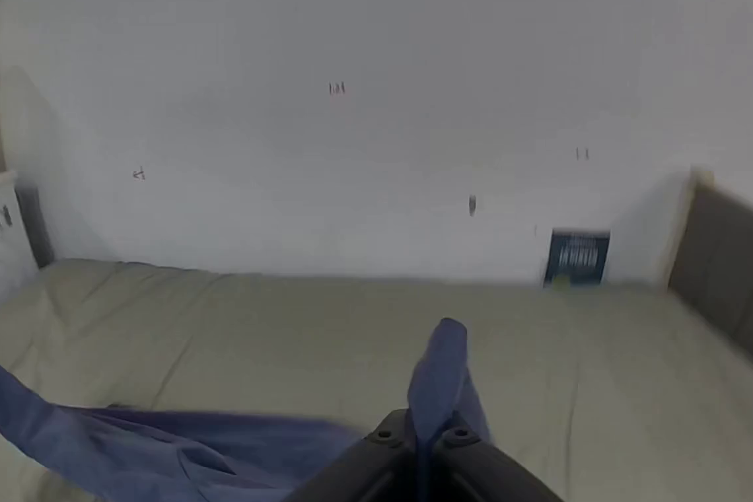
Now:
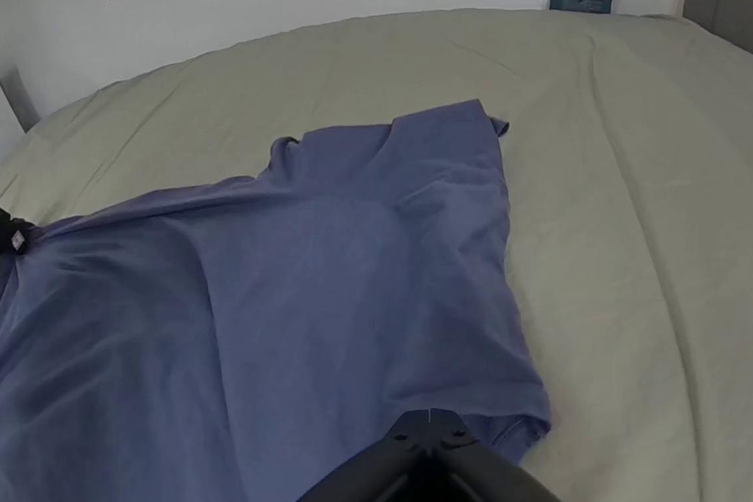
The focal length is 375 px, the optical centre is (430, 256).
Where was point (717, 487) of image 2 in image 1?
out of view
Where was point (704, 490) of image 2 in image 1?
out of view
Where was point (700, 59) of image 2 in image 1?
[671, 377]
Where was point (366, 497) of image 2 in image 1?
on the gripper
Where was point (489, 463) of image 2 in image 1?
on the gripper
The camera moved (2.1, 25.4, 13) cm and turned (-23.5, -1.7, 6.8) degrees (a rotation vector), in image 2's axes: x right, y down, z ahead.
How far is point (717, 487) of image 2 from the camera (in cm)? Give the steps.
Same point in image 1: out of view, so can't triangulate
Estimated depth ≈ 13.6 cm
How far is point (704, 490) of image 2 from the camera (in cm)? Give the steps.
Same point in image 1: out of view, so can't triangulate
Estimated depth ≈ 13.7 cm
